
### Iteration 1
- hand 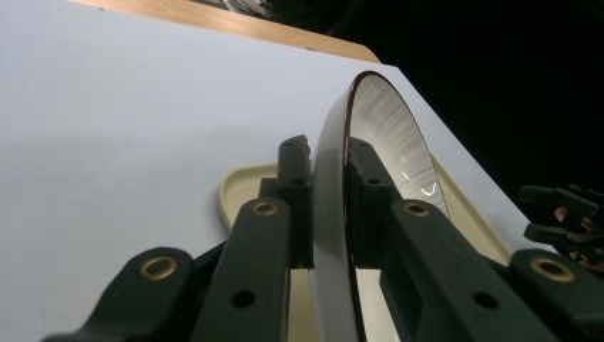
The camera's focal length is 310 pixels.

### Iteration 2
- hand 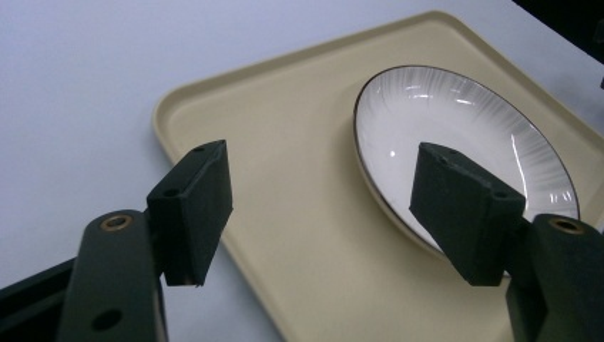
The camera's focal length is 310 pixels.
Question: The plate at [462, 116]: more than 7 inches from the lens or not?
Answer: Yes

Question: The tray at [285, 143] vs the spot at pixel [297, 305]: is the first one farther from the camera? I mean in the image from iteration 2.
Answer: Yes

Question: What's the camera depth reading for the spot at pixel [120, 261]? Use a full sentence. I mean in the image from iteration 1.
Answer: Seen from the camera, the spot at pixel [120, 261] lies at a depth of 7.1 inches.

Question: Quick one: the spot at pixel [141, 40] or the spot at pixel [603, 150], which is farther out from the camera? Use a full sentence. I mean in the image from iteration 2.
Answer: From the camera's viewpoint, the farther of the spot at pixel [603, 150] and the spot at pixel [141, 40] is the spot at pixel [603, 150].

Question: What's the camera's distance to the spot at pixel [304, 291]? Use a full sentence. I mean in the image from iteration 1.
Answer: The spot at pixel [304, 291] is at a depth of 9.3 inches.

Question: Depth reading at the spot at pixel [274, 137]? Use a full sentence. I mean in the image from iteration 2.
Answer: Measured from the camera, the spot at pixel [274, 137] is 9.2 inches away.

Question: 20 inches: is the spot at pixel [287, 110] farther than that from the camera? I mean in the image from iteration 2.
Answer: No

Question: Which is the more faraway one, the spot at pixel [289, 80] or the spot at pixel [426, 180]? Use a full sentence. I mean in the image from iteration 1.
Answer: Of the spot at pixel [289, 80] and the spot at pixel [426, 180], the more distant from the viewpoint is the spot at pixel [289, 80].

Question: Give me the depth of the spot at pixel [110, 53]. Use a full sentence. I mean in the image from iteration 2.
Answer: The camera sees the spot at pixel [110, 53] at a depth of 9.3 inches.

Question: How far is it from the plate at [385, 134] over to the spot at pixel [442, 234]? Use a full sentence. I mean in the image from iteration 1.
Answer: The estimated distance from the spot at pixel [442, 234] to the plate at [385, 134] is 5.5 inches.

